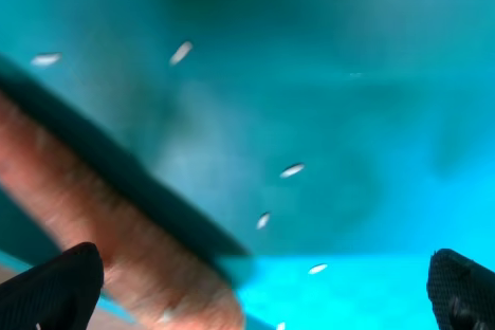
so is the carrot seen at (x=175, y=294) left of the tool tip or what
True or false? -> true
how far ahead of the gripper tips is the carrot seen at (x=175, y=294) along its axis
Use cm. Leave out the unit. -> 0.6
